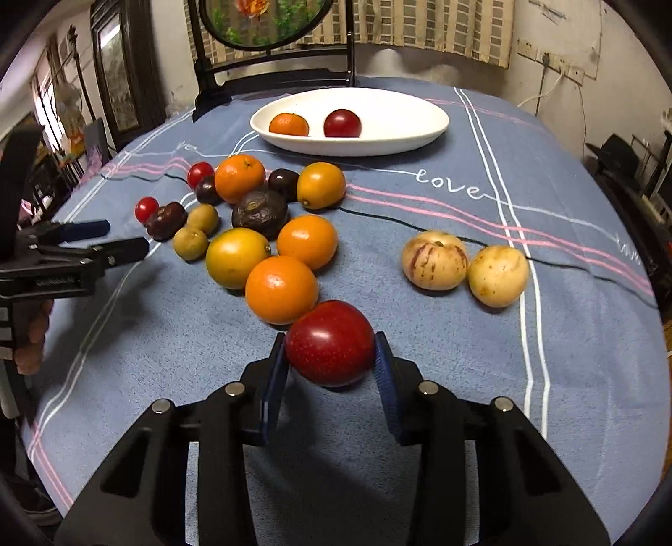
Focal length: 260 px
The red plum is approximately 3.7 cm in width.
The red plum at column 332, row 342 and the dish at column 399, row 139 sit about 19.6 cm from each other.
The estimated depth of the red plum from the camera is 9.7 cm.
